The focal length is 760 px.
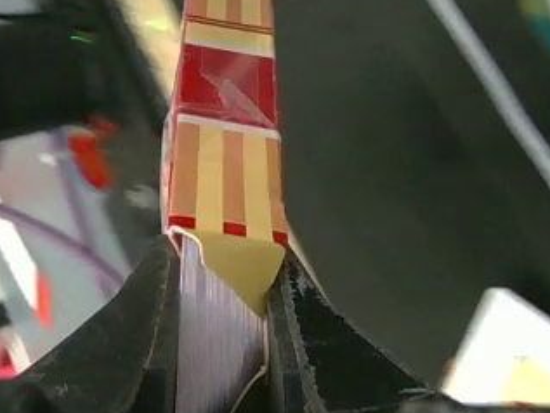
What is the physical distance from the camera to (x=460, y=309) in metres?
0.24

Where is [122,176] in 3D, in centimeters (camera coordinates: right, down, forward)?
(-8.7, -1.7, 42.5)

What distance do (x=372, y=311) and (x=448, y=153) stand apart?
0.261ft

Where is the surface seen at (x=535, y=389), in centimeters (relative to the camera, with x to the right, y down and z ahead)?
(7.2, 5.0, 21.6)

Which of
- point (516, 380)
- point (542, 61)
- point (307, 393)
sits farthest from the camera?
point (516, 380)

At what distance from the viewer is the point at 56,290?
0.61 metres

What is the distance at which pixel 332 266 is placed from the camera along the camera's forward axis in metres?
0.29

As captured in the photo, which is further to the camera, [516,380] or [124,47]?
[124,47]

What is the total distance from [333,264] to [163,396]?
0.22 m

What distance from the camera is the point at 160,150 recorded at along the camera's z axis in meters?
0.37

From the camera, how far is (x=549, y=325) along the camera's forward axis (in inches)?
8.14

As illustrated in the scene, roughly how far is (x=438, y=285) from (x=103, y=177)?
26.1 centimetres

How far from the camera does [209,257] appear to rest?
4.85 inches

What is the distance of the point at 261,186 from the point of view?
5.25 inches

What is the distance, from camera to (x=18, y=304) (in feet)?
2.42

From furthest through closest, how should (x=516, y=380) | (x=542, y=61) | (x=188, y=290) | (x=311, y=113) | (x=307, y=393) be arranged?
(x=311, y=113), (x=516, y=380), (x=542, y=61), (x=188, y=290), (x=307, y=393)

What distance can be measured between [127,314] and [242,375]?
24 mm

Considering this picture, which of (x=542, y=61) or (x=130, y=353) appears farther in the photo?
(x=542, y=61)

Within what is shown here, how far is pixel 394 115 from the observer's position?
242 millimetres

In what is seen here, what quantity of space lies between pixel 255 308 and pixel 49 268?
0.52 meters

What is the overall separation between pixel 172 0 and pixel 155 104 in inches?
2.39

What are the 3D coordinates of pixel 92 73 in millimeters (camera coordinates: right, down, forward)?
(-97, -70, 390)

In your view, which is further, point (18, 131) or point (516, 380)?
point (18, 131)
